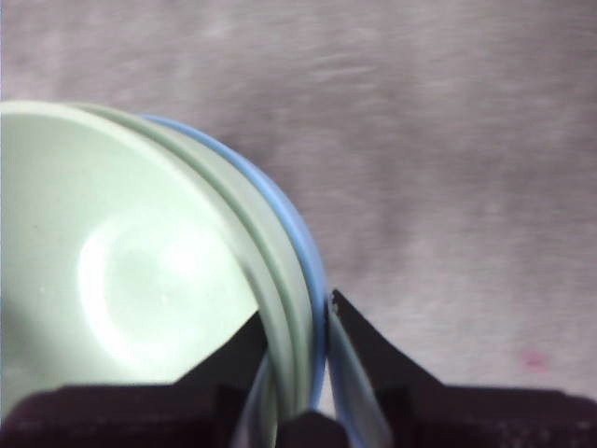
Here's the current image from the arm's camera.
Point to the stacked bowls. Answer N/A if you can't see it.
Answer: (x=140, y=271)
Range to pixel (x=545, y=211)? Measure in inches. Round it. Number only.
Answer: 7
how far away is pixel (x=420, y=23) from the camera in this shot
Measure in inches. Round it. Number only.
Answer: 8
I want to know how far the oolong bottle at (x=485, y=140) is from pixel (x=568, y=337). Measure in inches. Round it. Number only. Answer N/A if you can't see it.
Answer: N/A
